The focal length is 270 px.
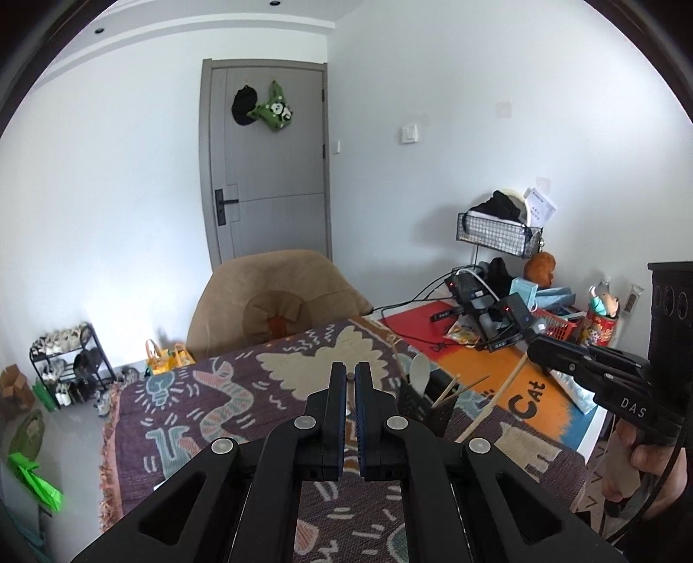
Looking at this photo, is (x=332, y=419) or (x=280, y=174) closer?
(x=332, y=419)

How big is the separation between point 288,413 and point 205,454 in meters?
0.414

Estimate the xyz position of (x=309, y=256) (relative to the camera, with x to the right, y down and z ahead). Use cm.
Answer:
(-12.5, -14.2, 83.2)

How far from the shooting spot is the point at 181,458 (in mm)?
320

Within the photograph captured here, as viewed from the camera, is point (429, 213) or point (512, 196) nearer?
point (512, 196)

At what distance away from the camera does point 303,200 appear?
1754 millimetres

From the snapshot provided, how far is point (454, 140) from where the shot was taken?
0.843m

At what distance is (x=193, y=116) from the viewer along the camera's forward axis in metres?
1.126

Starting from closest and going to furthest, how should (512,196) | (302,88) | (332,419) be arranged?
(332,419) < (512,196) < (302,88)

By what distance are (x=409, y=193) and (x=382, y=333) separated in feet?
2.561

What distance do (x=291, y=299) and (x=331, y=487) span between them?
58.6cm

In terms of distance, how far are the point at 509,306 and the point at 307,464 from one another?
22.88 inches

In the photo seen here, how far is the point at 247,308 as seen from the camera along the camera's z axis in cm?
76.4

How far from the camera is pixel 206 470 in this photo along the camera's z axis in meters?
0.054

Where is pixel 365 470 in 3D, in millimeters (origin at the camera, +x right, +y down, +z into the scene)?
(5, 49, 66)

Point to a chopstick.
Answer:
(509, 380)

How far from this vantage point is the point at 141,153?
1046mm

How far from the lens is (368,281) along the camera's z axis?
1650 mm
